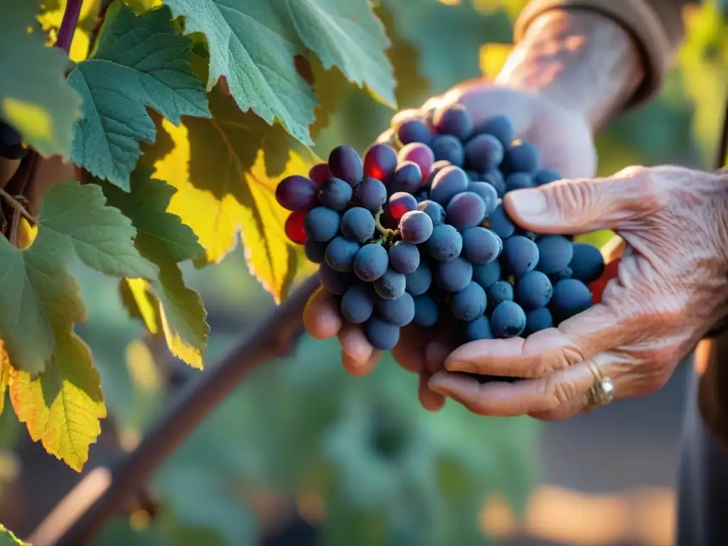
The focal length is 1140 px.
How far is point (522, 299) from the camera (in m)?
0.515
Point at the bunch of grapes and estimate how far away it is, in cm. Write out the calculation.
Pixel: (436, 233)
Endpoints: (276, 192), (596, 276)
Apparent size = sqrt((596 - 276)^2 + (276 - 192)^2) = 331 px
Actual size ≈ 14.5 cm
Depth = focal length * actual size / apparent size = 1140 * 14.5 / 331 = 49.9 cm
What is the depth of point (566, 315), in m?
0.535
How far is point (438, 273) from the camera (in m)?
0.491
